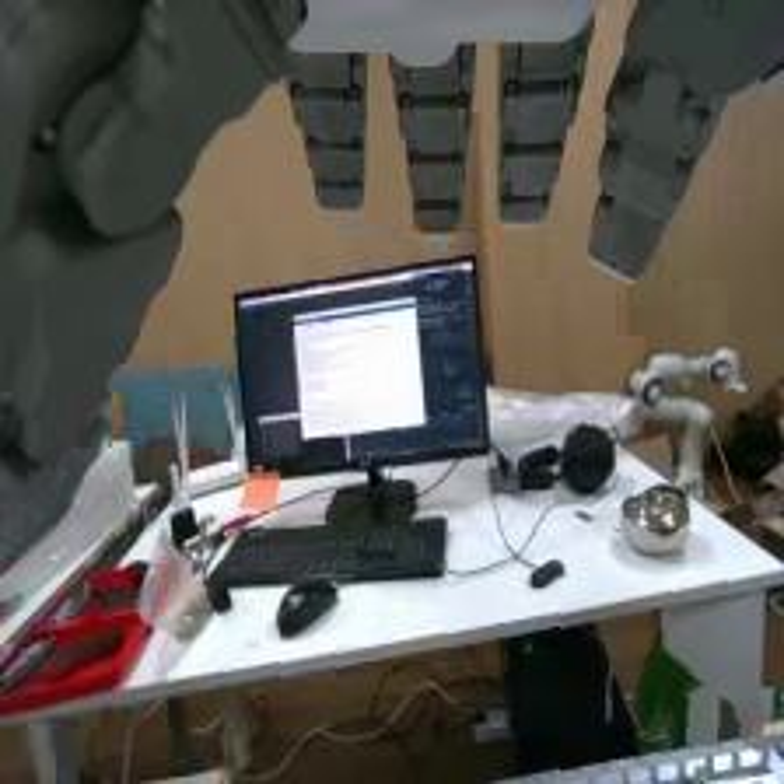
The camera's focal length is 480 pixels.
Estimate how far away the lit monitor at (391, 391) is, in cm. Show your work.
Physical size ≈ 53.9 cm
Opposite edges: (245, 405), (486, 383)
Size in the image = √((486 − 245)² + (405 − 383)²) = 242 px
Depth = focal length × physical size ÷ size in the image = 480 × 53.9 ÷ 242 = 106.9 cm
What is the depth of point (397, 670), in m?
1.803
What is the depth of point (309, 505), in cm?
115.9
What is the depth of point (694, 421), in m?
2.476
